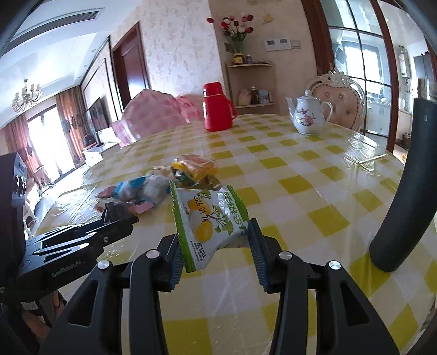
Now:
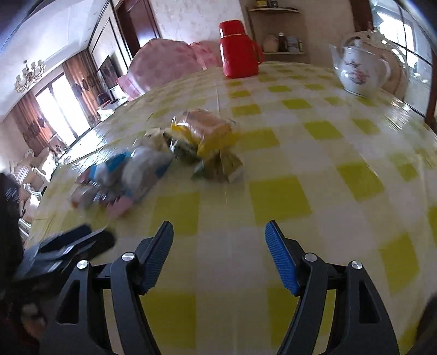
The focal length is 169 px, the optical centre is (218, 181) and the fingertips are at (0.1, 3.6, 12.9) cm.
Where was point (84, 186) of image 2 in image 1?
[107, 199]
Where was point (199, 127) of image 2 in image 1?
[193, 164]
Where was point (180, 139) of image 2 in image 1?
[182, 170]
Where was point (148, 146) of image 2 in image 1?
[160, 174]
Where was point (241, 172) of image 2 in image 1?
[220, 188]
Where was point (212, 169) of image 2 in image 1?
[204, 185]
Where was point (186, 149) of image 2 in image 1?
[187, 175]
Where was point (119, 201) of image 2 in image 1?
[144, 203]
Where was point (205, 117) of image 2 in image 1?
[196, 158]
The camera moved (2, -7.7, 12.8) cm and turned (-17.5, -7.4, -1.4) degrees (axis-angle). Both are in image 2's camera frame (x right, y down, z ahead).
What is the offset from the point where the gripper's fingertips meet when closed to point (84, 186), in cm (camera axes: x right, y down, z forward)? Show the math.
Same point in image 1: (107, 199)
Lens distortion: too large to triangulate
Depth: about 21.7 cm
Right of the camera: about -22.5 cm
Down from the camera: about 0.9 cm
Offset = (right, down, depth) - fingertips = (-22.5, 0.9, 21.7) - (0.1, 3.6, 12.9) = (-22.6, -2.7, 8.8) cm
Between the fingers? no
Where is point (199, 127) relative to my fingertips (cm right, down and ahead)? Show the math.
Same point in image 1: (193, 164)
Lens distortion: too large to triangulate
Depth: about 22.2 cm
Right of the camera: about -2.6 cm
Down from the camera: about -7.3 cm
Offset = (right, down, depth) - fingertips = (-2.6, -7.3, 22.2) - (0.1, 3.6, 12.9) = (-2.7, -10.9, 9.3) cm
Between the fingers? no
